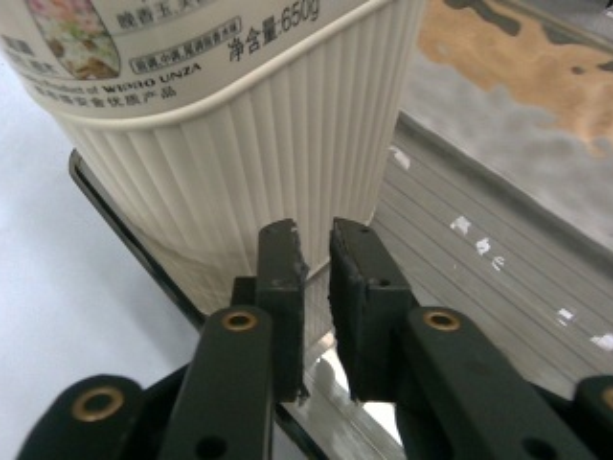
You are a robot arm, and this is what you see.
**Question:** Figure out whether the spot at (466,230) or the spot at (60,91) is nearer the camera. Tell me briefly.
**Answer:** the spot at (60,91)

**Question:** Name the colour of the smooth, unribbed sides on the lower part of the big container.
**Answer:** They're not smooth; they're ribbed, and cream

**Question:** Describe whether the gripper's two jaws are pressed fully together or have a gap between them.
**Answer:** The jaws are close together with a narrow gap between them.

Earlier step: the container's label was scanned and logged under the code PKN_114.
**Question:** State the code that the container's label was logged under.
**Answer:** PKN_114

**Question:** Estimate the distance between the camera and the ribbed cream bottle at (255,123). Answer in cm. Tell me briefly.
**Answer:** 8.5 centimetres, roughly.

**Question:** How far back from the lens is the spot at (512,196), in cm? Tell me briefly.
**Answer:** Maybe 20.0 centimetres.

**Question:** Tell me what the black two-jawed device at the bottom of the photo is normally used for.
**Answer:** Gripping and picking up objects

